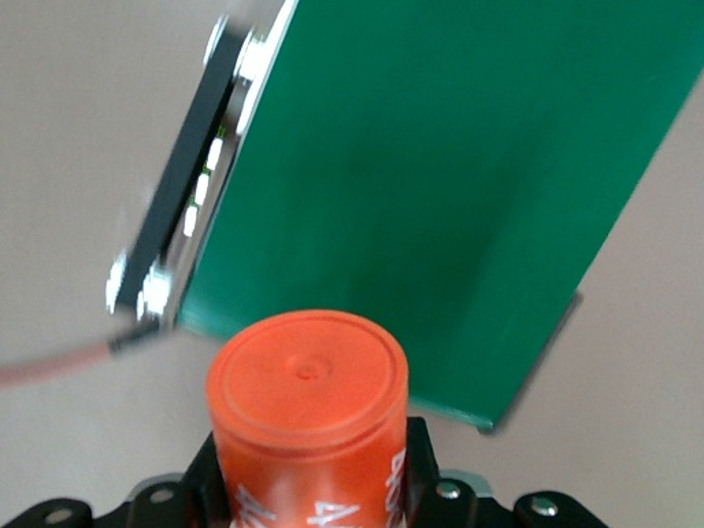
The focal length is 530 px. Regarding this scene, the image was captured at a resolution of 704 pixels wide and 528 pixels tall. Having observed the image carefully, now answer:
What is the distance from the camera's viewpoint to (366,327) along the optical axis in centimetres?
13.7

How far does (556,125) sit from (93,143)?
210mm

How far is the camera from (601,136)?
0.20 m

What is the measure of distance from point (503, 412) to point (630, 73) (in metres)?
0.15

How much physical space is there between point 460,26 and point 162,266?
144mm

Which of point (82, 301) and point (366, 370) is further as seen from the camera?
point (82, 301)

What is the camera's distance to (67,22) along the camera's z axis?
23.5 cm

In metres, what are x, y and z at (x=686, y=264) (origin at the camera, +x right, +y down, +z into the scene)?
(0.192, 0.000, 0.302)

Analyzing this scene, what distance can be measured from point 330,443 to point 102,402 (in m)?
0.24

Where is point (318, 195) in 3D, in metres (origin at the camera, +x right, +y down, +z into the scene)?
(-0.013, -0.026, 0.202)

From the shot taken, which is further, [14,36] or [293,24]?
[14,36]

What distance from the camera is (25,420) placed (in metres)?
0.30

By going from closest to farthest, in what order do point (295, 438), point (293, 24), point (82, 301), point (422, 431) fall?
point (295, 438)
point (422, 431)
point (293, 24)
point (82, 301)

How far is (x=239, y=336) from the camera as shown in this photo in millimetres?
137

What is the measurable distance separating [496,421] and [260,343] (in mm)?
149

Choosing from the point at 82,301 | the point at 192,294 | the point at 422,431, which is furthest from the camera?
the point at 82,301

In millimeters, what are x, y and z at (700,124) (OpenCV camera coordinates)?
(185, -74, 275)

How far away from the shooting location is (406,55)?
186 mm

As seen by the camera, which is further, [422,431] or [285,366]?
[422,431]

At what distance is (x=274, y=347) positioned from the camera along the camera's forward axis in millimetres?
133

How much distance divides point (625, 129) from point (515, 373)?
110mm

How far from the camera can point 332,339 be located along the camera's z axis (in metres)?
0.13

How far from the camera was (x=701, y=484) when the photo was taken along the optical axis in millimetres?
357
